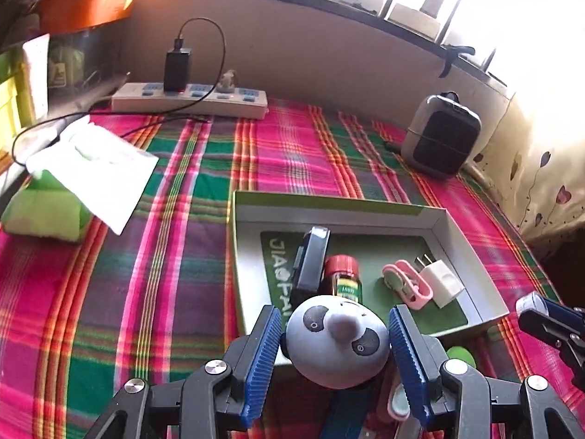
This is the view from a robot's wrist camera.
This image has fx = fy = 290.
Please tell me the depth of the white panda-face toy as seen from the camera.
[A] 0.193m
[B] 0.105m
B
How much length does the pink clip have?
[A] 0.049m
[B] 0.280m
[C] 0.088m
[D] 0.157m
A
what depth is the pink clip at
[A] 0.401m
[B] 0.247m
B
